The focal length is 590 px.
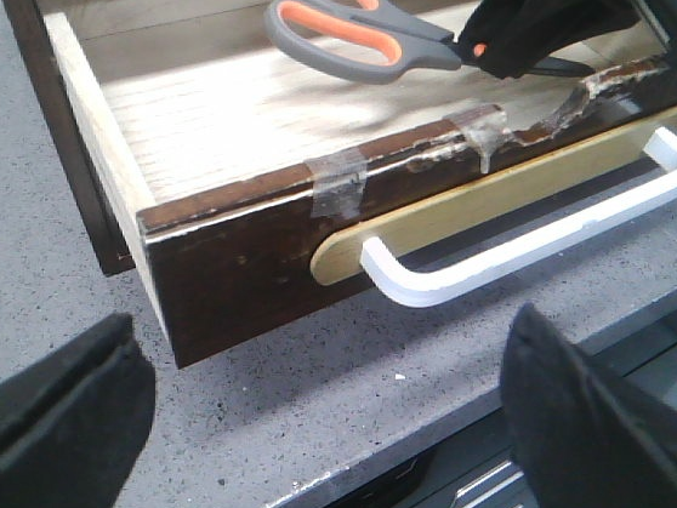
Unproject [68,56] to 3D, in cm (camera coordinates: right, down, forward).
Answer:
(-11.6, -8.5, 25.3)

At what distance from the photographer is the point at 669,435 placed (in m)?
0.073

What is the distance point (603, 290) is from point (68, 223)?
14.69 inches

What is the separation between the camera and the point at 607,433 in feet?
0.262

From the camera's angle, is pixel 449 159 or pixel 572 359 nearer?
pixel 572 359

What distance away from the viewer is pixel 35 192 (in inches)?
17.57

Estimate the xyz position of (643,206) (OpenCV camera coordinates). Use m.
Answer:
(0.129, -0.020, 0.254)

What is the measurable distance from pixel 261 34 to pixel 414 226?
0.640ft

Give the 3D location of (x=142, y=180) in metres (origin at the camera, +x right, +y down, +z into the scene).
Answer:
(-0.069, -0.026, 0.207)

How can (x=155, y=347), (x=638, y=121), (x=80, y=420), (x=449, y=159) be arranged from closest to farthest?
(x=80, y=420) → (x=449, y=159) → (x=638, y=121) → (x=155, y=347)

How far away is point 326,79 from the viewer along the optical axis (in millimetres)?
335

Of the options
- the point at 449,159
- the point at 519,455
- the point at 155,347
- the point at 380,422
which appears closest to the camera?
the point at 519,455

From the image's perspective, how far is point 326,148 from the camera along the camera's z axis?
302 millimetres

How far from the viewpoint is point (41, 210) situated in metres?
0.433

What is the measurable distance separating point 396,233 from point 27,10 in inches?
7.77

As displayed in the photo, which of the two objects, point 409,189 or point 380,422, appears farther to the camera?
point 380,422

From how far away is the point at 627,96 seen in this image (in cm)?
24.5

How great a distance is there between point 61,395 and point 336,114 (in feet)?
0.845

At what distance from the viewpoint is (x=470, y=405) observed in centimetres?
34.8

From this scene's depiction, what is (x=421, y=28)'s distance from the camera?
0.976ft

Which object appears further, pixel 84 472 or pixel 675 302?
pixel 675 302

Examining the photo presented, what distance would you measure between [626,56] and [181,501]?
1.112 ft

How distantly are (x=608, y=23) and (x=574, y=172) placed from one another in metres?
0.075
